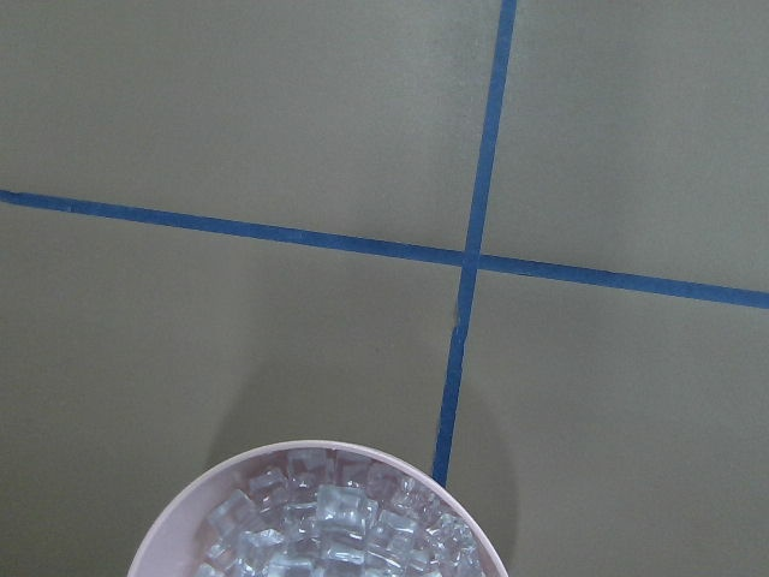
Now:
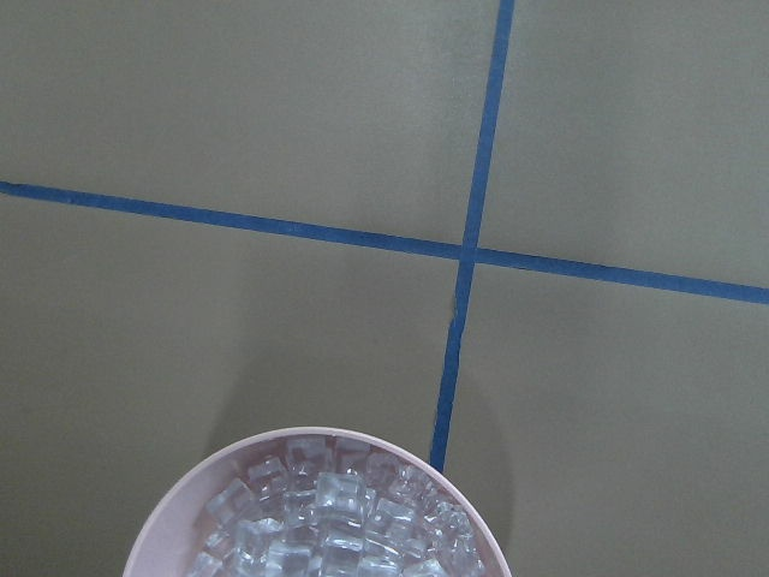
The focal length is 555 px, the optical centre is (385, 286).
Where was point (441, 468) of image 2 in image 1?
[444, 477]
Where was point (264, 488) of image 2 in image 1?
[266, 499]
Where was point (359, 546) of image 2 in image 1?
[361, 559]
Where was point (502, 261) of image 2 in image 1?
[505, 267]
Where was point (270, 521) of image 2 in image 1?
[272, 532]
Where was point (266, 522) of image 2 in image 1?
[267, 533]
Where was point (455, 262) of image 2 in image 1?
[458, 269]
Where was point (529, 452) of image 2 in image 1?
[533, 461]
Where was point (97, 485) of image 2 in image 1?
[100, 494]
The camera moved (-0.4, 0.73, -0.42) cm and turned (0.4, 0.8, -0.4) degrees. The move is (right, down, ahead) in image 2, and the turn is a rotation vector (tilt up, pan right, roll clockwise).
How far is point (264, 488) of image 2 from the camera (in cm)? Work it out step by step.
Match in image 1: (266, 499)
Lens distortion: small
Corrected for the turn = (266, 499) rotated by (-0.4, -0.8, 0.4) degrees = (256, 503)
Shift in y = 503 - 488 = 15 px
Pixels from centre = 503 - 286 = 217 px
Depth = (focal length * move down - pixels from centre * move ahead) / shift = (555 * 0.73 - 217 * (-0.42)) / 15 = (405.15 - (-91.14)) / 15 = 496.29 / 15 = 33.1 cm
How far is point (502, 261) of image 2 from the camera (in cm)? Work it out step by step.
Match in image 1: (505, 267)
Lens distortion: small
Corrected for the turn = (505, 267) rotated by (-0.4, -0.8, 0.4) degrees = (497, 272)
Shift in y = 272 - 261 = 11 px
Pixels from centre = 272 - 286 = -14 px
Depth = (focal length * move down - pixels from centre * move ahead) / shift = (555 * 0.73 - (-14) * (-0.42)) / 11 = (405.15 - 5.88) / 11 = 399.27 / 11 = 36.3 cm
